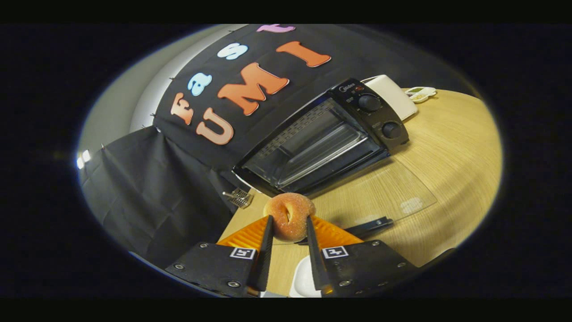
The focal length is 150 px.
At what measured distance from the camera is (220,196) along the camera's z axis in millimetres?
1249

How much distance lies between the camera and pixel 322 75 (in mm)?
698

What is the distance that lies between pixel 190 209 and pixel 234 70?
1.241 meters

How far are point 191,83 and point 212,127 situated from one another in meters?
0.481

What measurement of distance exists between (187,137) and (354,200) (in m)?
1.356

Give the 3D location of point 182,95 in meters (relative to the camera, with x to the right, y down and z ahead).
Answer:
(-0.876, -0.672, 0.806)

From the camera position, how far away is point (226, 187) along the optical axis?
1.302 meters

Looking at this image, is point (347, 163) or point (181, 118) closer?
point (347, 163)

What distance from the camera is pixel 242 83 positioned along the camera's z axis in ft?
2.517

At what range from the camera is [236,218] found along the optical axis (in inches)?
27.87

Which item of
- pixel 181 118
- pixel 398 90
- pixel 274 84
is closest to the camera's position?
pixel 398 90

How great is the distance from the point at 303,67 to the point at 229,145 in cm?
84.9

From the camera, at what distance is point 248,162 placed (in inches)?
13.70

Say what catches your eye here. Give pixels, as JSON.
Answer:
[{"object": "donut", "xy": [289, 216]}, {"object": "toaster oven", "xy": [321, 138]}, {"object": "table", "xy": [451, 147]}]

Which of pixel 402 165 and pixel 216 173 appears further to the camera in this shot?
pixel 216 173

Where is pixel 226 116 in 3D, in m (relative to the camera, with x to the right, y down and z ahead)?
(-0.455, -0.417, 0.926)

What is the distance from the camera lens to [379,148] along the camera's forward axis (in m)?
0.242

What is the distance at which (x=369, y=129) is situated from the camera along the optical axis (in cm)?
23.0
